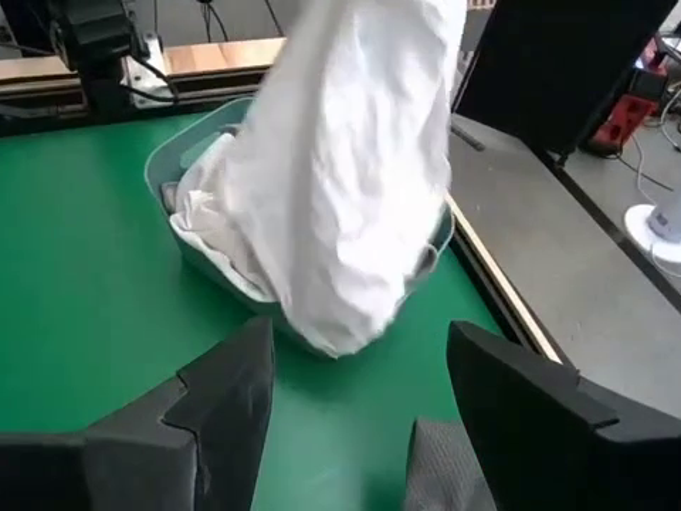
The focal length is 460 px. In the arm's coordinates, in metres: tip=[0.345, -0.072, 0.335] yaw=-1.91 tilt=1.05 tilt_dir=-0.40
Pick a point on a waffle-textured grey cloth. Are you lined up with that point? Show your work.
Waffle-textured grey cloth: pixel (446, 480)
Going straight down, the gripper lands: below the image
Gap right in the image ~ 0.093 m
Gap up in the image ~ 0.021 m
Image right, in the arm's axes = (cos(yaw), sin(yaw)) = (cos(-1.91), sin(-1.91)) = (-0.333, -0.943)
Image up, in the arm's axes = (-sin(yaw), cos(yaw)) = (0.943, -0.333)
Move = gap right * image right + gap up * image up = 0.093 * (-0.333, -0.943) + 0.021 * (0.943, -0.333) = (-0.011, -0.095) m
New position = tip + move = (0.345, -0.072) + (-0.011, -0.095) = (0.334, -0.167) m
Distance to move = sqrt((-0.011)**2 + (-0.095)**2) = 0.096 m
Lined up (within 0.02 m)? 0.096 >= 0.02, so no
